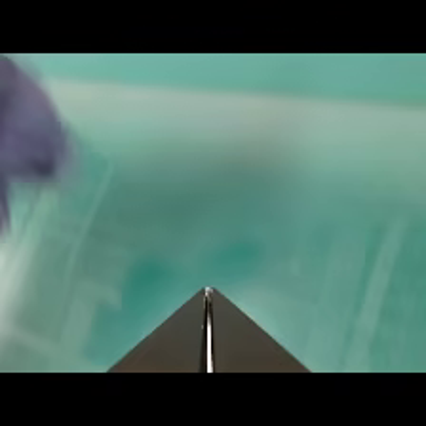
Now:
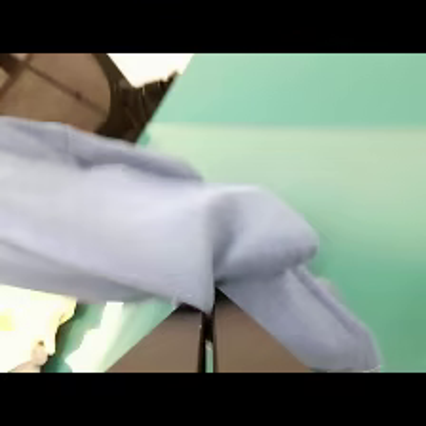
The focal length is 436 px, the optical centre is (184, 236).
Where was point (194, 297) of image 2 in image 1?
moved
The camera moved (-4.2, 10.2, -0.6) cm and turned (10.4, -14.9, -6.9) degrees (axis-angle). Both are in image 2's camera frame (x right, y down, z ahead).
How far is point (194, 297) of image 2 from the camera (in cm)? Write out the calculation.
In image 1: it moved, so can't triangulate
Depth by eye ≈ 14.8 cm
